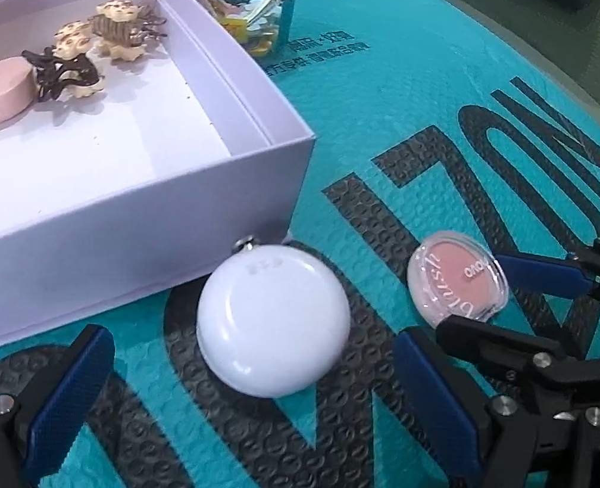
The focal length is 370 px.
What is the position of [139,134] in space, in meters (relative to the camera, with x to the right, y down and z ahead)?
(-0.082, -0.056, 0.170)

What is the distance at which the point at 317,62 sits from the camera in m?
0.242

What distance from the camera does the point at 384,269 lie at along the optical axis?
0.165m

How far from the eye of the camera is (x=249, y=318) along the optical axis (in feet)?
0.340

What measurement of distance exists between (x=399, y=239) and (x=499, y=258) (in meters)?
0.055

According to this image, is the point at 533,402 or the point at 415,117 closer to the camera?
the point at 533,402

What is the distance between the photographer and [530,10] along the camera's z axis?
17.48 inches

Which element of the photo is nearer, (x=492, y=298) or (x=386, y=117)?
(x=492, y=298)

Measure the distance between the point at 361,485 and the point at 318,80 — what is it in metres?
0.231

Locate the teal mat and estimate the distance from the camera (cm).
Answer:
(384, 126), 21.7 cm

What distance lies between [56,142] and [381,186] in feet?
0.579

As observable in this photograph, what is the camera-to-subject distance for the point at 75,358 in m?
0.083

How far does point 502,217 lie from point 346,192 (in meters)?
0.105

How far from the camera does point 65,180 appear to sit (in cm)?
14.8

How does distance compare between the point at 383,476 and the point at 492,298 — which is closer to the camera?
the point at 383,476

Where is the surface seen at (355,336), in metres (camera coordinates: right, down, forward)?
(0.023, 0.038, 0.147)

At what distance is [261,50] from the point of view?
0.213 m

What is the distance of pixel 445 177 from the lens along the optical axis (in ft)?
0.676
